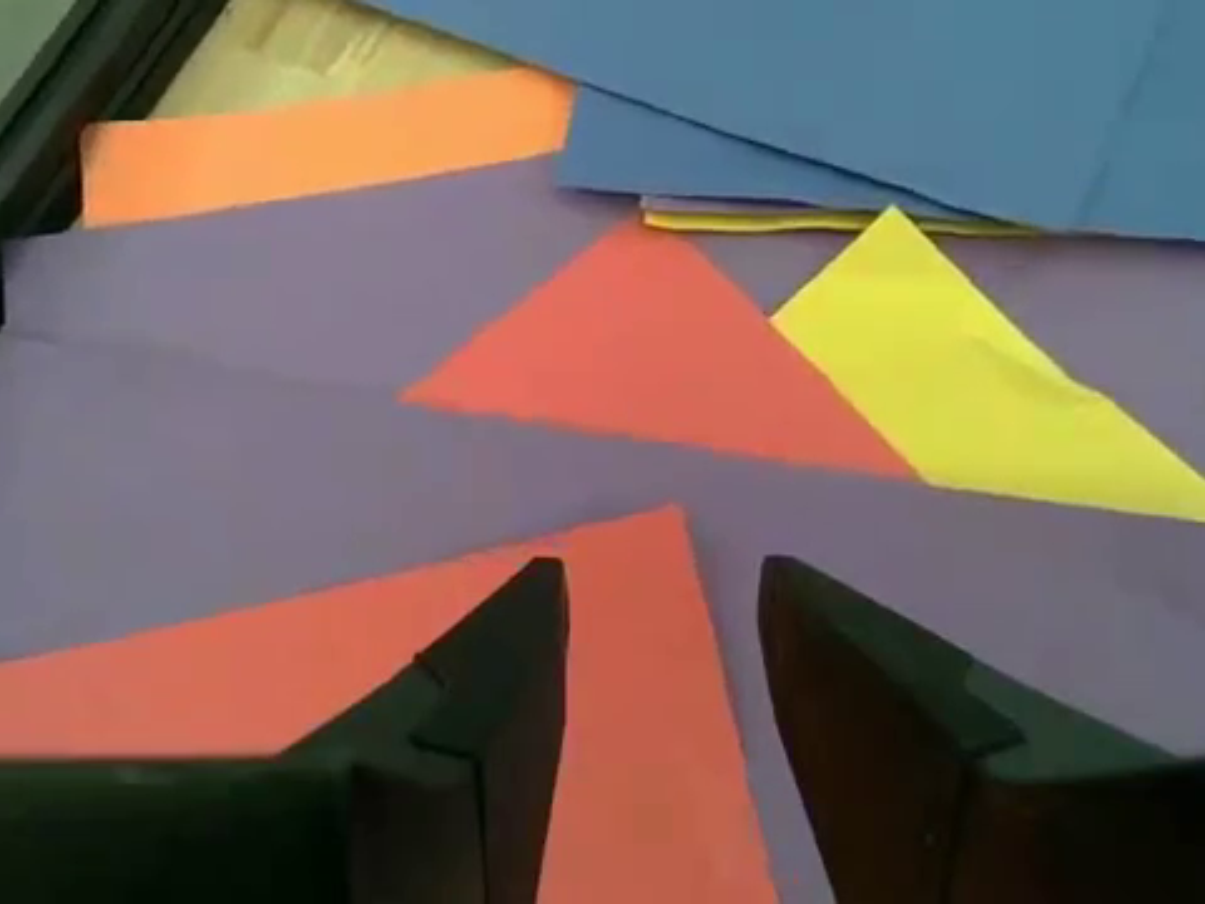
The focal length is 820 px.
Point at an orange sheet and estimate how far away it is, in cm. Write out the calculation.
Location: (171, 166)
Edges: (83, 177), (568, 112)
Span in the image = √((568 − 83)² + (177 − 112)²) = 489 px
True span ≈ 13.6 cm
Distance = focal length × true span / span in the image = 820 × 13.6 / 489 = 22.8 cm
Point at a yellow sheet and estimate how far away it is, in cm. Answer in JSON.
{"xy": [1002, 428], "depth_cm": 17.6}
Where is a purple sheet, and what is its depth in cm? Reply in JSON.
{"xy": [144, 488], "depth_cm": 19.7}
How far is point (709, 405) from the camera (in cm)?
18.7
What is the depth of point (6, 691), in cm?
18.5
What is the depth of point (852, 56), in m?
0.20
